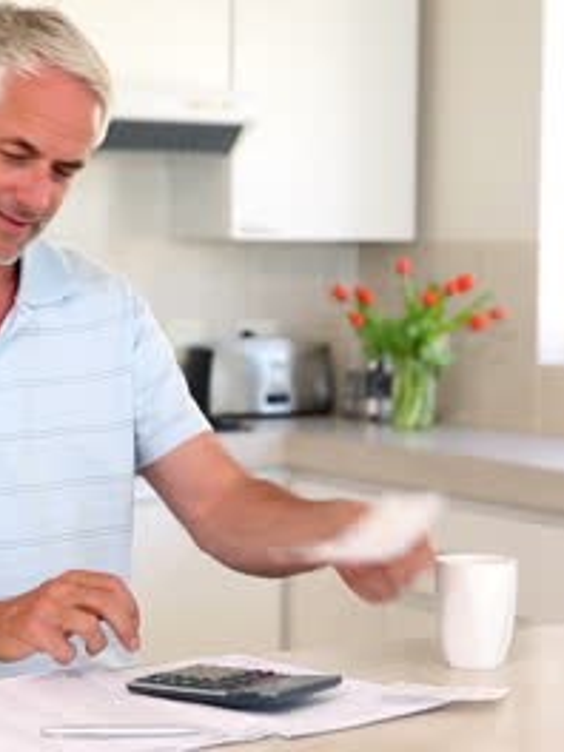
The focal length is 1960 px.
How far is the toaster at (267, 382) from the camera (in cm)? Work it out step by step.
Edge pixels: (186, 380), (334, 369)
Actual span ≈ 37.9 cm
Span in pixels = √((334 - 186)² + (380 - 369)²) = 148 px
Depth = focal length × actual span / span in pixels = 1960 × 37.9 / 148 = 501.9 cm
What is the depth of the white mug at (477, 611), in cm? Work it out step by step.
Edge pixels: (477, 554), (477, 670)
Actual span ≈ 11.3 cm
Span in pixels = 670 - 554 = 116 px
Depth = focal length × actual span / span in pixels = 1960 × 11.3 / 116 = 190.9 cm
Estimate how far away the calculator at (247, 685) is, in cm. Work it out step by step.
Edge pixels: (131, 679), (319, 694)
Actual span ≈ 16.7 cm
Span in pixels = √((319 - 131)² + (694 - 679)²) = 189 px
Depth = focal length × actual span / span in pixels = 1960 × 16.7 / 189 = 173.2 cm
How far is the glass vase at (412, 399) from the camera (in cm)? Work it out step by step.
Edge pixels: (416, 362), (413, 430)
Actual span ≈ 16.8 cm
Span in pixels = √((416 - 413)² + (430 - 362)²) = 68 px
Depth = focal length × actual span / span in pixels = 1960 × 16.8 / 68 = 484.2 cm
